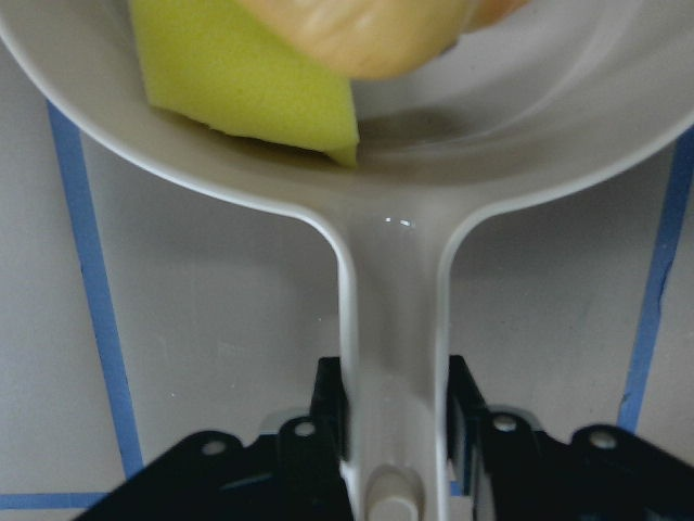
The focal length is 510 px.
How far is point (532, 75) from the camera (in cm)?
18.5
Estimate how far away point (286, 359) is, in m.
0.226
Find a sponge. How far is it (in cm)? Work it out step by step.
Position in the image: (215, 67)
Edge pixels: (137, 41), (352, 99)
Apparent span = √((352 − 137)² + (99 − 41)²) = 223 px
Real span ≈ 6.7 cm
Distance from the camera = focal length × real span ÷ apparent span = 510 × 6.7 ÷ 223 = 15.3 cm
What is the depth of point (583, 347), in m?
0.232
